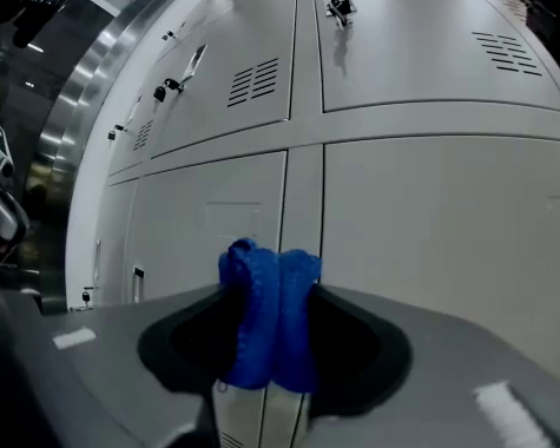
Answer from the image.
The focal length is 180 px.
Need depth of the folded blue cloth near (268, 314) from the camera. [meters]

0.087 meters.

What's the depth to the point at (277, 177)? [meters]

0.138 meters.

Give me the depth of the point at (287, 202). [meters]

0.133 meters.

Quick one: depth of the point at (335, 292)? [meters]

0.086 meters.

